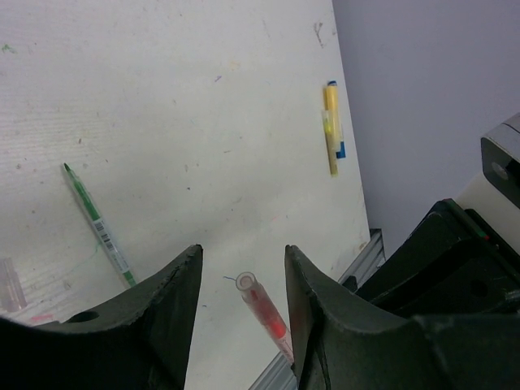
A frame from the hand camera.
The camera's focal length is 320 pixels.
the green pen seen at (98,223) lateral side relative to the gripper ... Left.
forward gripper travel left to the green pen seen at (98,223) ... 6.3 cm.
